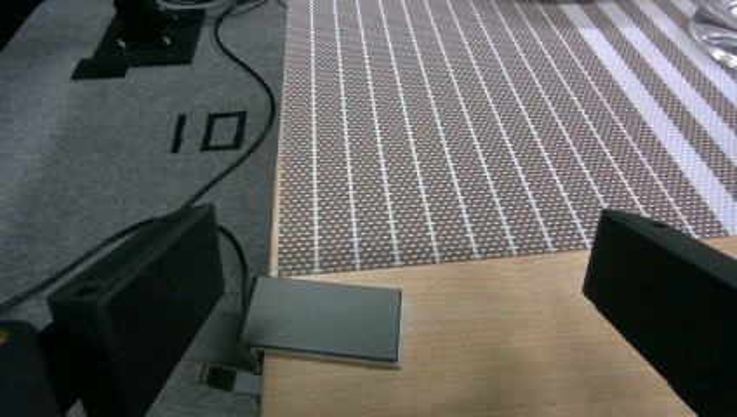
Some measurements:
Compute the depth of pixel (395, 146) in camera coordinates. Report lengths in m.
0.149 m
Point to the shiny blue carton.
no shiny blue carton in view
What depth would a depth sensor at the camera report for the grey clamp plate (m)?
0.102 m
